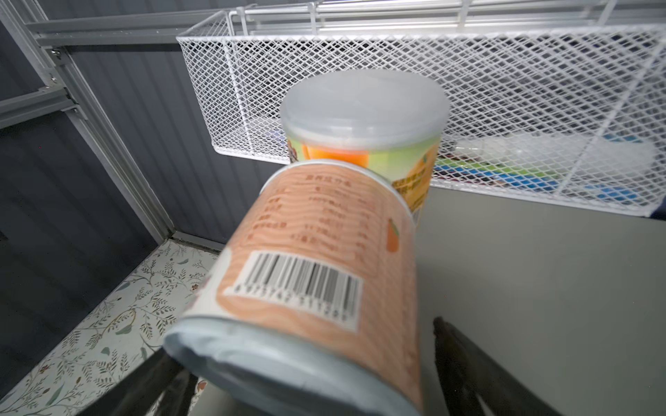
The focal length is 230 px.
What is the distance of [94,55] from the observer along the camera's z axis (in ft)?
1.365

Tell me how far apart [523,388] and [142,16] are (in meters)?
0.500

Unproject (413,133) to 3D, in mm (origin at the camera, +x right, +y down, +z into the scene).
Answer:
(33, -23, 82)

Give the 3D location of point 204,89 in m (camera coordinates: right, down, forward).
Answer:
(-0.116, -0.106, 0.233)

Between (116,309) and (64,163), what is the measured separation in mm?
309

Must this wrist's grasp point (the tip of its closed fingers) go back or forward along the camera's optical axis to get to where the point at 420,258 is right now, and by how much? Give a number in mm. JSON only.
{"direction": "forward", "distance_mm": 50}

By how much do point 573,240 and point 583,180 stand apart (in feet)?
0.165

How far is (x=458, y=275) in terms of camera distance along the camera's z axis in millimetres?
134

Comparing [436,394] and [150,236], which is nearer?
[436,394]

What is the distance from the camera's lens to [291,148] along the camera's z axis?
10.4 cm

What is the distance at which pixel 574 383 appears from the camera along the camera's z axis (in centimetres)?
9.5

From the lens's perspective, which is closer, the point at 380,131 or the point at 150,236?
the point at 380,131

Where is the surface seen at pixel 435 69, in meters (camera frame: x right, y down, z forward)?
(0.076, -0.083, 0.155)

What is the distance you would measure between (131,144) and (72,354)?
1.359ft

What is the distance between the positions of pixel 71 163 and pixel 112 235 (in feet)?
0.592

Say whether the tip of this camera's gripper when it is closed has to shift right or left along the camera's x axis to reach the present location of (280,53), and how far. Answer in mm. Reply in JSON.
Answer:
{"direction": "left", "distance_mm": 30}

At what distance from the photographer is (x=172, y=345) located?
6.0cm

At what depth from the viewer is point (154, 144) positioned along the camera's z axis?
1.666ft

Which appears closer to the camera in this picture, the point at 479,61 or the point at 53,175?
the point at 479,61

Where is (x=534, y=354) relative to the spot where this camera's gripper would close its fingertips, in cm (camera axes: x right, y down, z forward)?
(9.6, 1.3, 0.9)

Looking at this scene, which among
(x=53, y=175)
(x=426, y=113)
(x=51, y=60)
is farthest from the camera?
(x=53, y=175)

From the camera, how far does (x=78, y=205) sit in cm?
51.3

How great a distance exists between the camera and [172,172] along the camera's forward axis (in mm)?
547

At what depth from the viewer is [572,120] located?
151 millimetres

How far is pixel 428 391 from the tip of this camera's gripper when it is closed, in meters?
0.051

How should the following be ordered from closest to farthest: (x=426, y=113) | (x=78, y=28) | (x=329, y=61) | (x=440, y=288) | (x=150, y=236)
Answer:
(x=426, y=113)
(x=440, y=288)
(x=329, y=61)
(x=78, y=28)
(x=150, y=236)

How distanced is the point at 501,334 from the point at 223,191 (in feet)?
1.708
